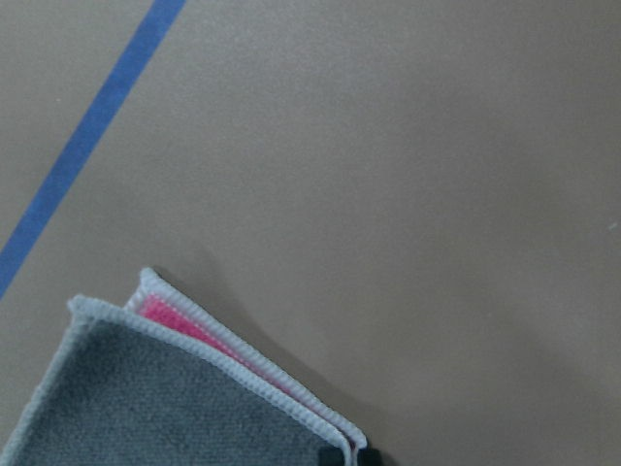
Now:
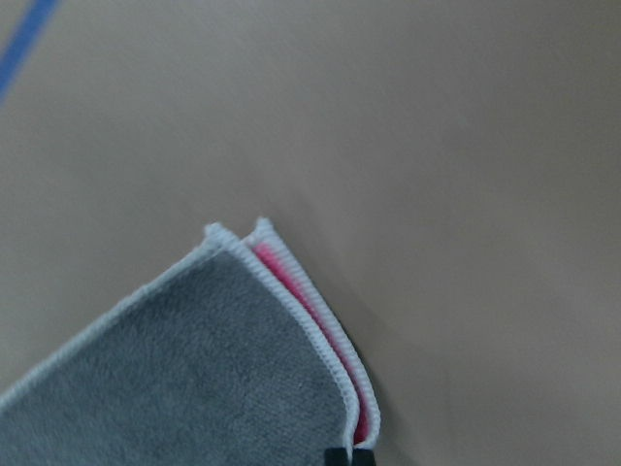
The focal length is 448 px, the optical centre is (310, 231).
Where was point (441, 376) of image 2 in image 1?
out of view
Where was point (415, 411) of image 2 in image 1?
out of view
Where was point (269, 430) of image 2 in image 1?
out of view
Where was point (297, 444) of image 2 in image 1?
out of view
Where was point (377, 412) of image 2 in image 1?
out of view
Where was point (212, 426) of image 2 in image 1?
out of view
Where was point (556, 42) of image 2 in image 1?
out of view
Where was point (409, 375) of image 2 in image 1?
out of view
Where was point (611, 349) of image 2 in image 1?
out of view
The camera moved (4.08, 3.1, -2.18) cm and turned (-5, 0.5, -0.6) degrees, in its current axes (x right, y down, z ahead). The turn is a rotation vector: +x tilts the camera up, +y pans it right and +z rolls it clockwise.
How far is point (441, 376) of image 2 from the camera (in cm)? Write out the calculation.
In image 1: out of view, so can't triangulate
Depth ≈ 18.1 cm
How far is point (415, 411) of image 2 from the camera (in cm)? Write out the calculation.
In image 1: out of view, so can't triangulate
Depth ≈ 18.4 cm
